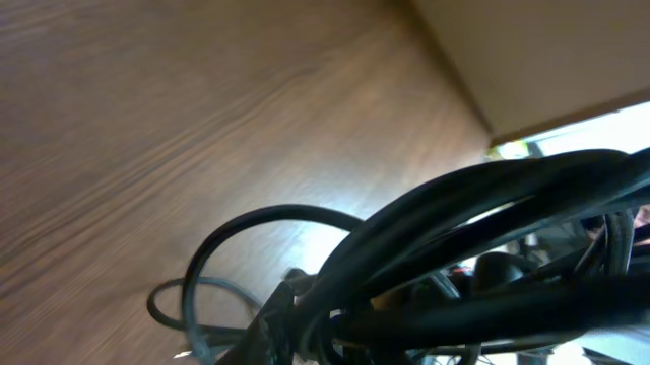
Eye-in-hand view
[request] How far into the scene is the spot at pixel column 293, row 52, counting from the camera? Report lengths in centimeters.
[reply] 47.2 cm.
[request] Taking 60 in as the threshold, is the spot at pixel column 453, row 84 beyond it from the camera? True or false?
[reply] False.
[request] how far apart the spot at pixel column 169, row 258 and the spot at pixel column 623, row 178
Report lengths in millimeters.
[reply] 320 mm.
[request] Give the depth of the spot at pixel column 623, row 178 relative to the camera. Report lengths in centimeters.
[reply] 7.2 cm.
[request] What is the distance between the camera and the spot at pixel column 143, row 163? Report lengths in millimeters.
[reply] 311 mm.
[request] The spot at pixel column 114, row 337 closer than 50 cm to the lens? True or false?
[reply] True.
